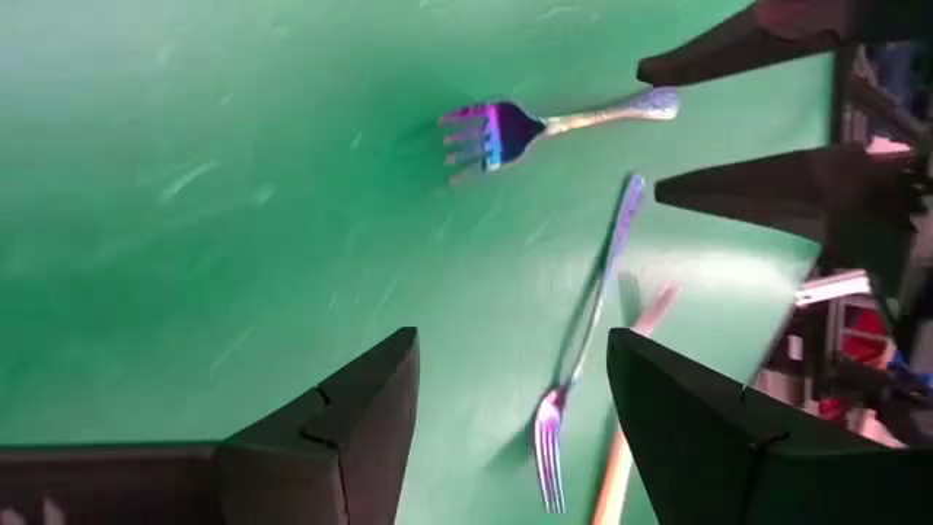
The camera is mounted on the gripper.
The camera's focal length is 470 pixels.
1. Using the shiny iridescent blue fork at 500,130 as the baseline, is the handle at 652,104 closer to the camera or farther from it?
farther
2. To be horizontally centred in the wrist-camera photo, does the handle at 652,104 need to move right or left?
left
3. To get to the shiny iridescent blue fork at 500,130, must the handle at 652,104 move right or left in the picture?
left
